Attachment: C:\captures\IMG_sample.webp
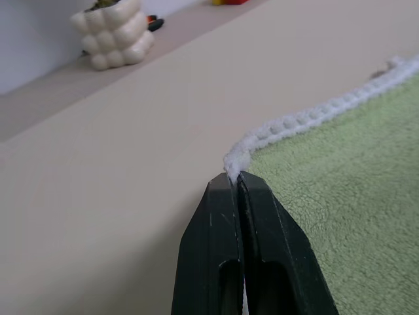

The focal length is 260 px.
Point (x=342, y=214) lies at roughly 4.0 inches from the camera.
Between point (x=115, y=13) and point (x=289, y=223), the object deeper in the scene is point (x=115, y=13).
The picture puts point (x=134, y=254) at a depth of 5.4 inches.
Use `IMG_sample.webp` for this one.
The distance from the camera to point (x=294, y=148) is 4.7 inches.
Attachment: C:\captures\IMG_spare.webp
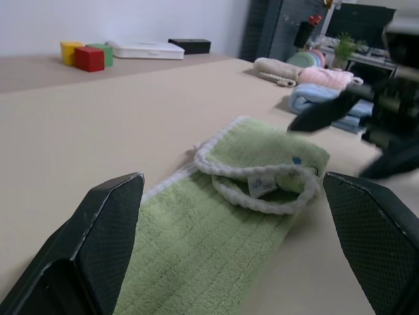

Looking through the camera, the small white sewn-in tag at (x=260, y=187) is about 8.9 inches away.
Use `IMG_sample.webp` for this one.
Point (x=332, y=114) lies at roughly 5.2 inches from the camera.
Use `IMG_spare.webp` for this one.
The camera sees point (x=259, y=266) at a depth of 6.7 inches.
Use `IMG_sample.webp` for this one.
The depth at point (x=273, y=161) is 4.6 inches.
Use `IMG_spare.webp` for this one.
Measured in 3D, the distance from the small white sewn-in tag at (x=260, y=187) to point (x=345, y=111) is 4.3 inches.
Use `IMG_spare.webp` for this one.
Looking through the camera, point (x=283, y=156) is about 10.0 inches away.
